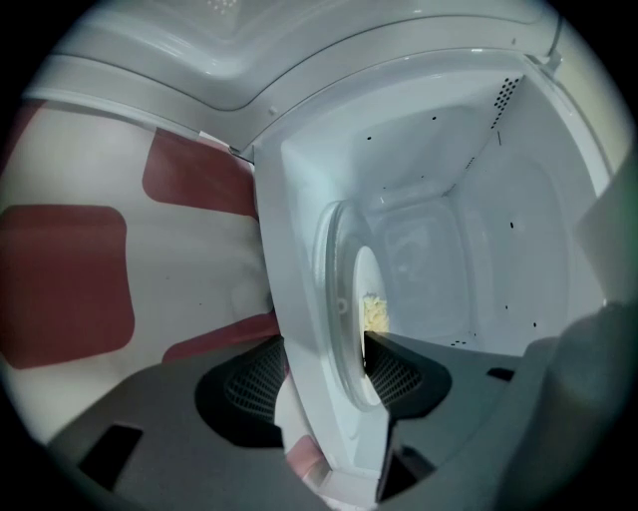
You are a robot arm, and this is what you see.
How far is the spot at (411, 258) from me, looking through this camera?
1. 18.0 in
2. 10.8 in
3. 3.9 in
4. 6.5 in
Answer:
2.
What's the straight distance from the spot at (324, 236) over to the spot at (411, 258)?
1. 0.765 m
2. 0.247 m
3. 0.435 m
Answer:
2.
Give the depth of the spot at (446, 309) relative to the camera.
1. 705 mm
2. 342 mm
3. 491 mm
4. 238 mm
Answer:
4.
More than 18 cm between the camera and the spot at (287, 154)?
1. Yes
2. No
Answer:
2.
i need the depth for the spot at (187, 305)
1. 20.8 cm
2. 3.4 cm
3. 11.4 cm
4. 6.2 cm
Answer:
4.
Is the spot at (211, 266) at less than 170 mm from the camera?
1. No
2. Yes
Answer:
2.
